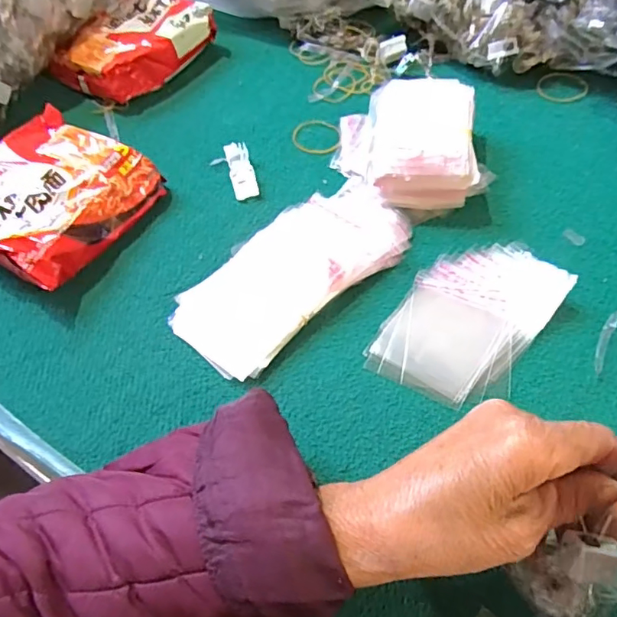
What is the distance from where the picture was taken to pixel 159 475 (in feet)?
0.841

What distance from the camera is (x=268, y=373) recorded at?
349 mm

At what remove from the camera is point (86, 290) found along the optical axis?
0.407 m

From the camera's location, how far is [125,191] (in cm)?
43.2

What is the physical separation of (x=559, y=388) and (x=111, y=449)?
289 millimetres

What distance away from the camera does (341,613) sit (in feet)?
0.856

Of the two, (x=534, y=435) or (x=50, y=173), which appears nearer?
(x=534, y=435)

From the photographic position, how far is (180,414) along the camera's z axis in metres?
0.339

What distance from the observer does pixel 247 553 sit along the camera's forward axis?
0.209 meters

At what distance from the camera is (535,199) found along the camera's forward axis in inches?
16.60

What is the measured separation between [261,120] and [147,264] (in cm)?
18.7

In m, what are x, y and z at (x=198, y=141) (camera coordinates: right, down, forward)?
(-0.100, -0.149, 0.497)

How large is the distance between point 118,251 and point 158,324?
0.081 m

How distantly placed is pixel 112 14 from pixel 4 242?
1.052ft

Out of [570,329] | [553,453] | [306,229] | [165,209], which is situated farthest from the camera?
[165,209]

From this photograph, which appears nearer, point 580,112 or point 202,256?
point 202,256

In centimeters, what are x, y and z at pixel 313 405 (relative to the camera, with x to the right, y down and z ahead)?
(0.4, 6.4, 33.4)

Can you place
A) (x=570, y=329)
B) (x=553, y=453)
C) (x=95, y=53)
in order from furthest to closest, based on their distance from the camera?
(x=95, y=53)
(x=570, y=329)
(x=553, y=453)

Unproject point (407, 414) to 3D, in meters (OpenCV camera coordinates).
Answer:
(0.063, 0.068, 0.324)

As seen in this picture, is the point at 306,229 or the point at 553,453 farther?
the point at 306,229

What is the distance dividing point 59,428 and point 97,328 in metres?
0.077

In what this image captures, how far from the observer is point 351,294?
38.3cm

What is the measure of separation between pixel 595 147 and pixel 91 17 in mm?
504
